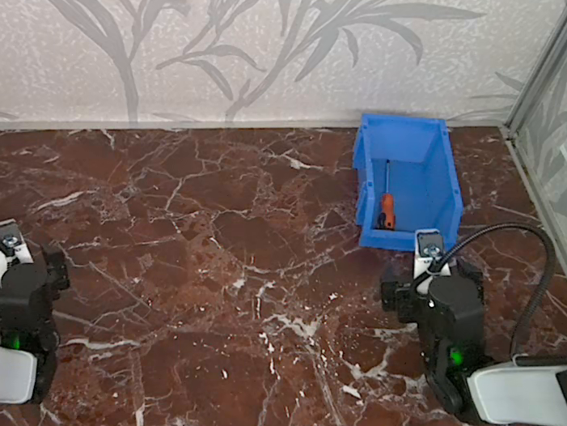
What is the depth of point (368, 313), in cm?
97.1
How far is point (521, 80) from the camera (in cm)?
119.7
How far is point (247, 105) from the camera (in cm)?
124.8
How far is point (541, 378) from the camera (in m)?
0.564
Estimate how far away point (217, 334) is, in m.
0.947
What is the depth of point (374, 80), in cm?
120.5
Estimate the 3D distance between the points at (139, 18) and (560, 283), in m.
0.864
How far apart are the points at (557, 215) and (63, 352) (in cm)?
95.0
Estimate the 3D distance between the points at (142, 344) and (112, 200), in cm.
29.6
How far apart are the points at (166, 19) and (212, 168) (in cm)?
29.4
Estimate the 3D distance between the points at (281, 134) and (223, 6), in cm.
29.5
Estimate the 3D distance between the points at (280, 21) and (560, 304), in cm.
67.8
